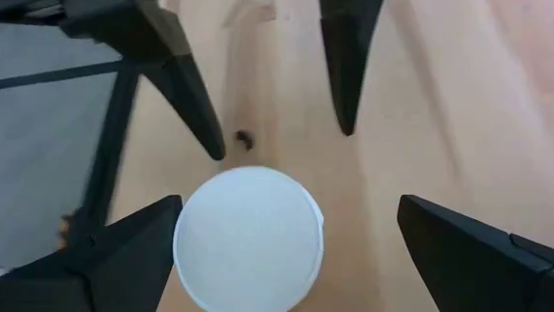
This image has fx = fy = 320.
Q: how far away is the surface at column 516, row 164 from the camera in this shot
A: 15.7cm
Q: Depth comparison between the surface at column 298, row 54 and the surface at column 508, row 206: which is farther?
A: The surface at column 298, row 54
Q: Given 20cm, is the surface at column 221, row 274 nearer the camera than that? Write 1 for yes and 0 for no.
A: 1
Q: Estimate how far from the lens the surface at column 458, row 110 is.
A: 17.5cm
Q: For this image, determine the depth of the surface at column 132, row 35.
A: 11.1cm
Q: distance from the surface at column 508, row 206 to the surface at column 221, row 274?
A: 13.8cm
